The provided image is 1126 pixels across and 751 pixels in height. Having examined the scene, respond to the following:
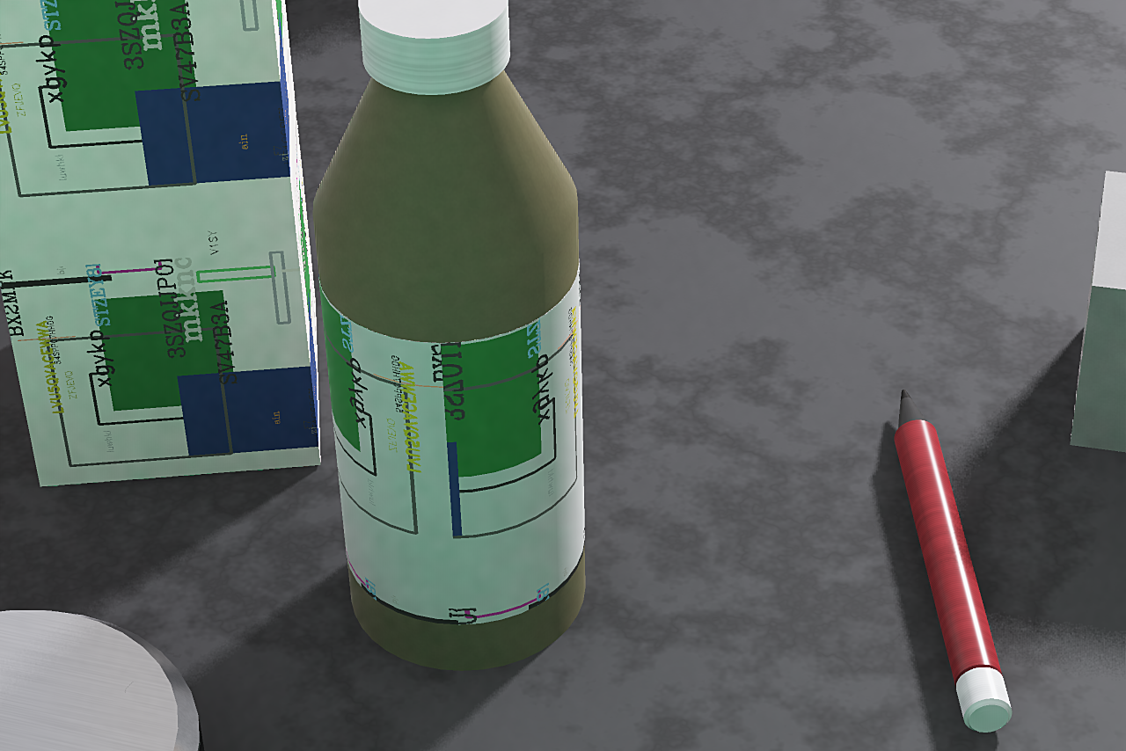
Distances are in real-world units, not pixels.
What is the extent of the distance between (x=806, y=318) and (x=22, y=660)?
246mm

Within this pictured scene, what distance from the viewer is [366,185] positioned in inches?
20.21

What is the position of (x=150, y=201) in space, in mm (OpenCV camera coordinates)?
(-96, -40, 585)

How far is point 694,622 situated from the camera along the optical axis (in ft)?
1.947

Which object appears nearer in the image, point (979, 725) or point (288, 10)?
point (979, 725)

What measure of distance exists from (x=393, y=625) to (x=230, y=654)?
40 mm

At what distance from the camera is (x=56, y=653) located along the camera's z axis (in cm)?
54.0

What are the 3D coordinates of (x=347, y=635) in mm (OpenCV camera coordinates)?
(-51, 61, 592)

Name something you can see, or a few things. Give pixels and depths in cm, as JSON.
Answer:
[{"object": "bottle", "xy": [453, 346], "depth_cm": 52.3}]

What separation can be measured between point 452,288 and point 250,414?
0.129 m

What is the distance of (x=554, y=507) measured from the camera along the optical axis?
56.4 centimetres

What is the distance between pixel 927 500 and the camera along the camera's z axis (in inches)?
24.01

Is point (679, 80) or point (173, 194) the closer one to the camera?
point (173, 194)

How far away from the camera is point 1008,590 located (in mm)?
600

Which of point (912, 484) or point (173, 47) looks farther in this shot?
point (912, 484)

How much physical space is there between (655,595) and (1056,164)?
0.718ft

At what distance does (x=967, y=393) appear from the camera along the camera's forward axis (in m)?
0.658

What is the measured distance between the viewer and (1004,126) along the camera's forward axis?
75.7 centimetres
